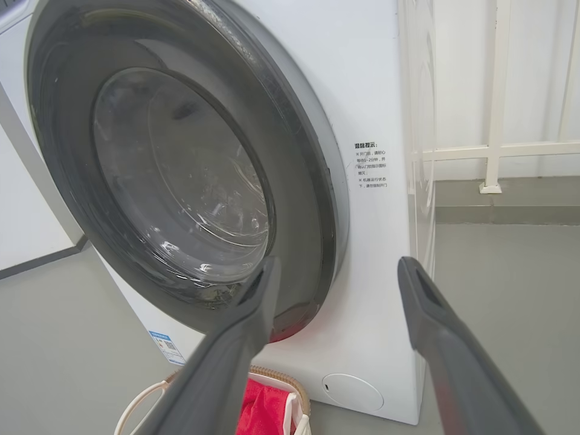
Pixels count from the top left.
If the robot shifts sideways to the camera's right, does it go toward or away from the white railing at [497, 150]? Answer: toward
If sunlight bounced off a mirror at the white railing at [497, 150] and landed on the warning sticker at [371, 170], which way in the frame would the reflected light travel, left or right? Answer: left
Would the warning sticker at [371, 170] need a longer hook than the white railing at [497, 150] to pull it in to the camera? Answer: no
